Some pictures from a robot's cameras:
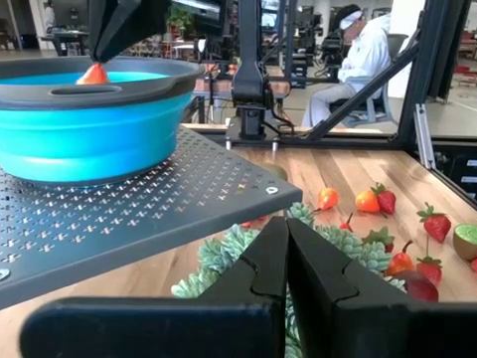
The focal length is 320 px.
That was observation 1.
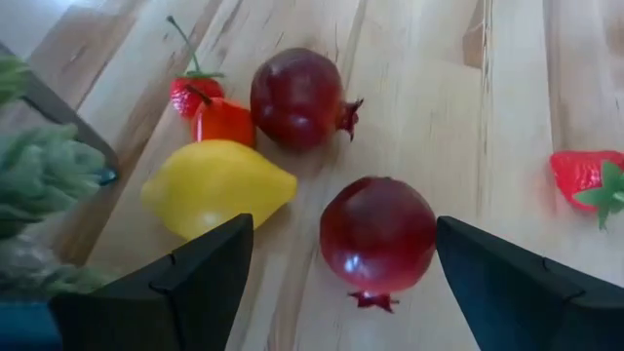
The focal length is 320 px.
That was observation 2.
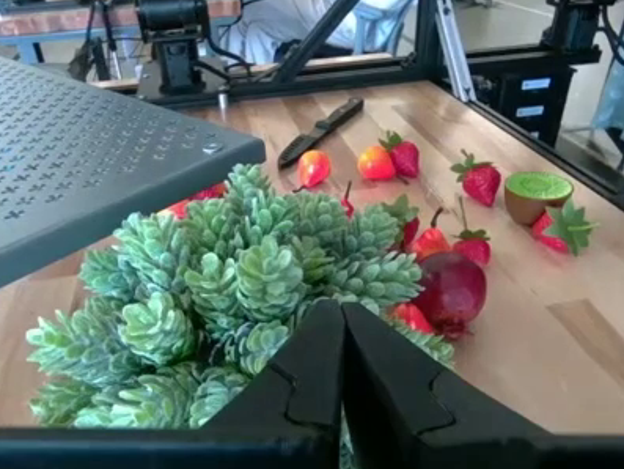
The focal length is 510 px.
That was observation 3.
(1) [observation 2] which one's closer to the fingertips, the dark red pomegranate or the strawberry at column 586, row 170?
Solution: the dark red pomegranate
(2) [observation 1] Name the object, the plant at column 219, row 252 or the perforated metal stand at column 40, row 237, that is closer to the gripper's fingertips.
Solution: the plant
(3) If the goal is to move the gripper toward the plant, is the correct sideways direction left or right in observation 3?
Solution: left
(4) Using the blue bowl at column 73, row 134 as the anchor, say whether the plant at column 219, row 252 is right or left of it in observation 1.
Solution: right
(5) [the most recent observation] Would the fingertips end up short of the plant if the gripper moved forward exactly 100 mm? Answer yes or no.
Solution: no
